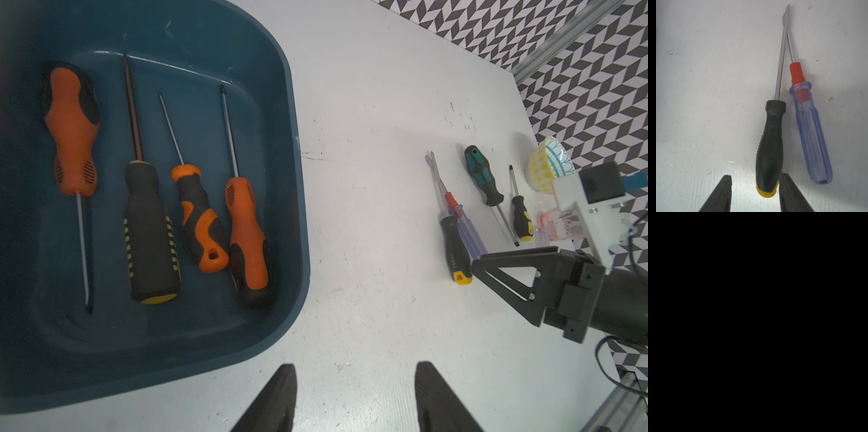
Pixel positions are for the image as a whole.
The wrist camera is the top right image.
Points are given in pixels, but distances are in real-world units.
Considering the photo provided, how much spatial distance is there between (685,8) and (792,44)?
7.68 inches

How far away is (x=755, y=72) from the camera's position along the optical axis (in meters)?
0.147

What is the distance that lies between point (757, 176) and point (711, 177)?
0.244ft

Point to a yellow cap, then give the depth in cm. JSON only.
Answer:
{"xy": [766, 194], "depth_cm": 10.8}

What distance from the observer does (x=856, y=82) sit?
0.122 m

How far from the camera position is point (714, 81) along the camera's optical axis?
0.528 feet

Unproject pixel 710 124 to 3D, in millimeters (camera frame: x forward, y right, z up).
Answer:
(155, -71, -24)

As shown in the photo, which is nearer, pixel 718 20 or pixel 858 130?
pixel 858 130

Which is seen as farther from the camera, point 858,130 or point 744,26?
point 744,26

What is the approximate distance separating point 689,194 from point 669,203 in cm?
4.1

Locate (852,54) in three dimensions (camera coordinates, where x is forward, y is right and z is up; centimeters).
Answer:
(12.5, 8.4, 4.5)

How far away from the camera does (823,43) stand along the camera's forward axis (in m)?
0.133

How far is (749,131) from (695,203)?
0.122 meters

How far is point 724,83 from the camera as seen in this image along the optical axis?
15.6 centimetres

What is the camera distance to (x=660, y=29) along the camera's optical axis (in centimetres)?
20.3

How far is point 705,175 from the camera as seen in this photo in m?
0.148

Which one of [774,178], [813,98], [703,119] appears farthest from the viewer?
[703,119]

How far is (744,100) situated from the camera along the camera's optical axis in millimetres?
147
